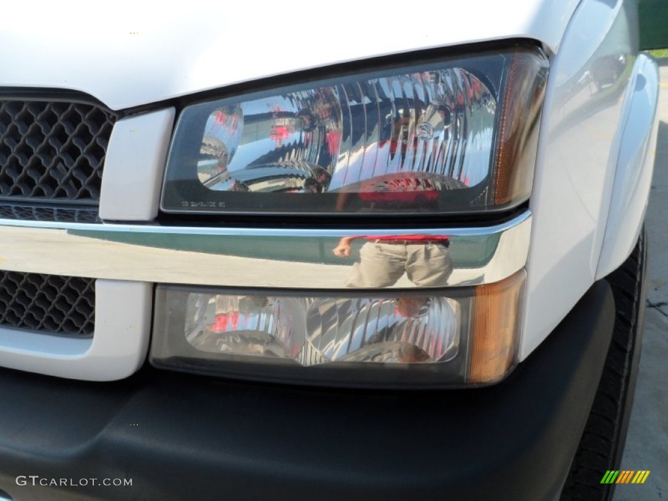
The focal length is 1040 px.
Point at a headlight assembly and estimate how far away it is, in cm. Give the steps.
Position in the image: (367, 141)
Endpoints: (167, 168), (535, 120)
Size in the image = sqrt((535 - 167)^2 + (168 - 120)^2) = 371 px
True size: about 43.0 cm
Depth = focal length * true size / size in the image = 1040 * 43.0 / 371 = 120.5 cm
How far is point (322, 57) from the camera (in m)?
1.201
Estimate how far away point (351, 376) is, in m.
1.244
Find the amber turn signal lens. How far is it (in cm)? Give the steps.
Position in the image: (495, 329)
Endpoints: (484, 382), (516, 273)
Size in the image = sqrt((516 - 484)^2 + (382 - 273)^2) = 114 px
True size: about 13.3 cm
Depth = focal length * true size / size in the image = 1040 * 13.3 / 114 = 121.3 cm
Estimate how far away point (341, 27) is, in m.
1.210
